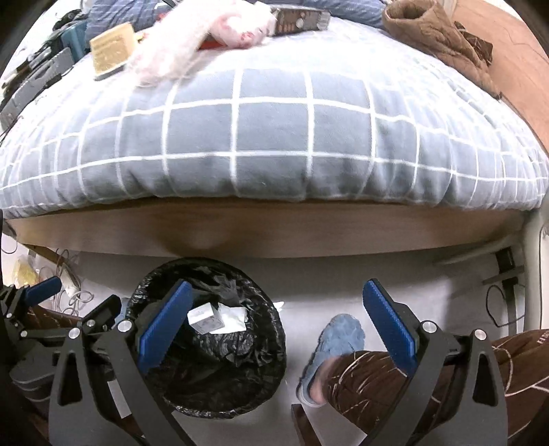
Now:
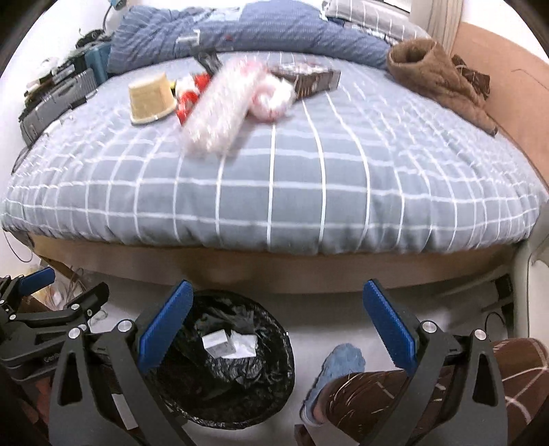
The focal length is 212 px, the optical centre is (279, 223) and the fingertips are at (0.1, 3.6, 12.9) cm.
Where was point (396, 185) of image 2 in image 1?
[407, 112]
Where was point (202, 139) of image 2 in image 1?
[154, 64]
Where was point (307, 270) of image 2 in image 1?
[297, 227]
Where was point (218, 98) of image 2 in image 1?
[175, 21]
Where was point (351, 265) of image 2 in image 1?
[350, 222]
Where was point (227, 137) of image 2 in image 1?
[184, 59]
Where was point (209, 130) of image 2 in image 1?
[163, 53]
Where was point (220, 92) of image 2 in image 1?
[179, 15]
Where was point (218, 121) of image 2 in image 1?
[174, 42]
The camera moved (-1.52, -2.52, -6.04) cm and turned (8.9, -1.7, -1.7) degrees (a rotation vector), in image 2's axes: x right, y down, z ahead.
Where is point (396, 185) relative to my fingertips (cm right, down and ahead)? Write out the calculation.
In image 1: (407, 112)
Lens distortion: too large to triangulate
Depth ≈ 20.5 cm
Right of the camera ≈ 12.9 cm
Down from the camera ≈ -4.2 cm
Offset = (right, down, depth) − fingertips = (12.9, -4.2, 20.5) − (0.1, 3.6, 12.9) = (12.8, -7.8, 7.6) cm
If I closed now, would that point be between the fingertips? no
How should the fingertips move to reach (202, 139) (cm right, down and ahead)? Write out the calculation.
In image 1: (154, 64)
Lens distortion: too large to triangulate
Depth ≈ 18.7 cm
Right of the camera ≈ -7.5 cm
Down from the camera ≈ -8.3 cm
Offset = (right, down, depth) − fingertips = (-7.5, -8.3, 18.7) − (0.1, 3.6, 12.9) = (-7.6, -11.9, 5.8) cm
If I closed now, would that point be between the fingertips? no
